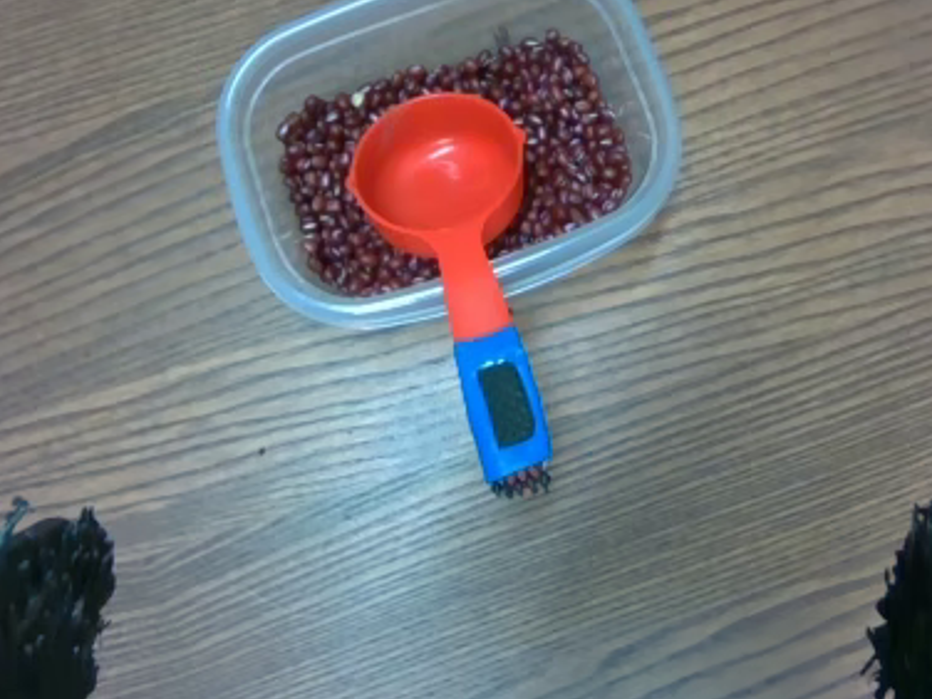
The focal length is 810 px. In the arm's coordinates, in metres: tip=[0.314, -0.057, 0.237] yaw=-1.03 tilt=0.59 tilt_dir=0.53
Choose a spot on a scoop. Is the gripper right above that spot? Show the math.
Scoop: pixel (439, 157)
Where the gripper would land: (506, 466)
Gap right in the picture ≈ -0.027 m
Gap up in the picture ≈ 0.115 m
Picture right, in the arm's axes = (cos(yaw), sin(yaw)) = (cos(-1.03), sin(-1.03)) = (0.515, -0.857)
Picture up, in the arm's axes = (-sin(yaw), cos(yaw)) = (0.857, 0.515)
Move = gap right × picture right + gap up × picture up = -0.027 × (0.515, -0.857) + 0.115 × (0.857, 0.515) = (0.085, 0.082) m
Target = tip + move = (0.314, -0.057) + (0.085, 0.082) = (0.399, 0.025) m
Distance to move = √(0.085² + 0.082²) = 0.118 m
Lined up (within 0.02 m)? 0.118 ≥ 0.02, so no
